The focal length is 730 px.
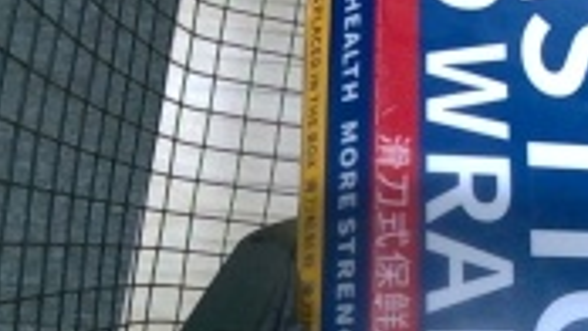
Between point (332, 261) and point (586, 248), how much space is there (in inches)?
1.17

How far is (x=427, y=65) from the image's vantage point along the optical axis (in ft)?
0.29

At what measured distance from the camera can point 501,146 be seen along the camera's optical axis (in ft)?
0.28

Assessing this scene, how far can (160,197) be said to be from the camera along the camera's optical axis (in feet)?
1.03

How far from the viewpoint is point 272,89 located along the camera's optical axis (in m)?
0.32

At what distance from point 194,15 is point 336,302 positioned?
0.835 ft

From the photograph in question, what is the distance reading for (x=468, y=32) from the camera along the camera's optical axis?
9.1 centimetres

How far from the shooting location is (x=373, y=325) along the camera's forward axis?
79 millimetres

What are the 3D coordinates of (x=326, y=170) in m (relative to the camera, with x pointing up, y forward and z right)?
(-0.001, 0.087, 0.004)

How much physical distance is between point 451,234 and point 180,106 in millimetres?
245

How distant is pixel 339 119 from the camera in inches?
3.49

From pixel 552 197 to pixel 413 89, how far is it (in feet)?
0.07

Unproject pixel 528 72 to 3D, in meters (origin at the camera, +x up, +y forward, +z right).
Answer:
(0.012, 0.089, 0.029)

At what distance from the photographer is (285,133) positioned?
1.032ft

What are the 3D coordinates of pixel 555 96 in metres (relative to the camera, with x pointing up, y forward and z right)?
(0.009, 0.087, 0.032)

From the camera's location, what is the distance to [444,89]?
88 millimetres

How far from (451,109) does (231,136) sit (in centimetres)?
23.2
